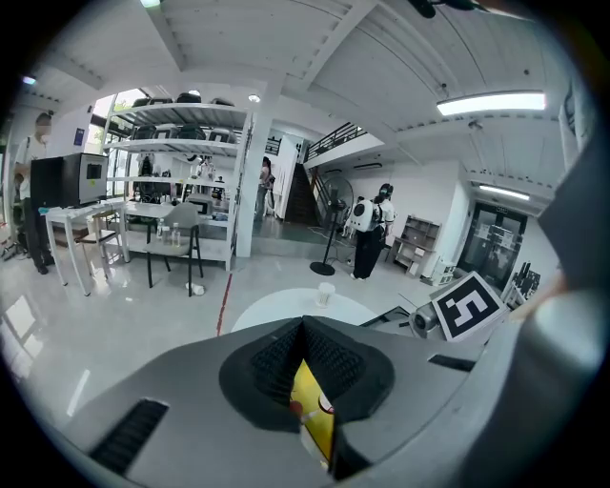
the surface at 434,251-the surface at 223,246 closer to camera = The surface at 223,246.
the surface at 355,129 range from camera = 4.00 m.
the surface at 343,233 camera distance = 4.25 m.
